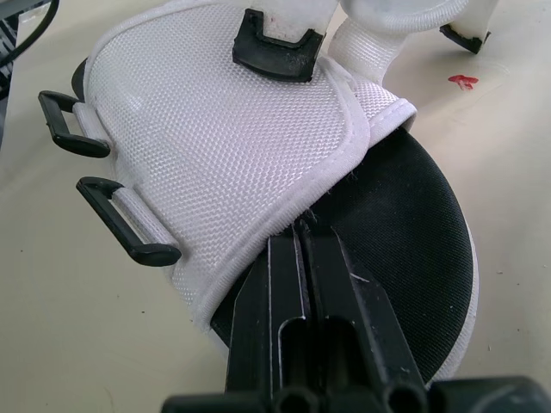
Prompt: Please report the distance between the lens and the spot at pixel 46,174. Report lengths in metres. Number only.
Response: 0.186

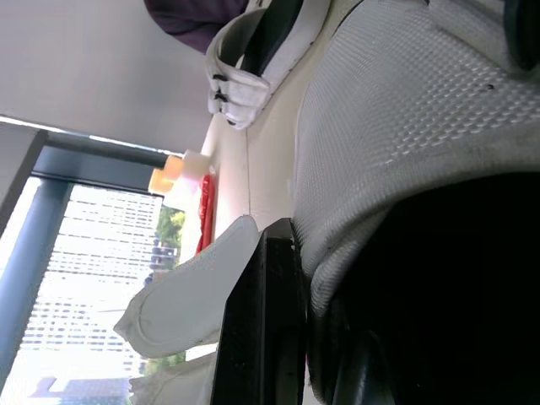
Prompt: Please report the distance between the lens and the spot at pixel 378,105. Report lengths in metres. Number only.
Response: 0.067

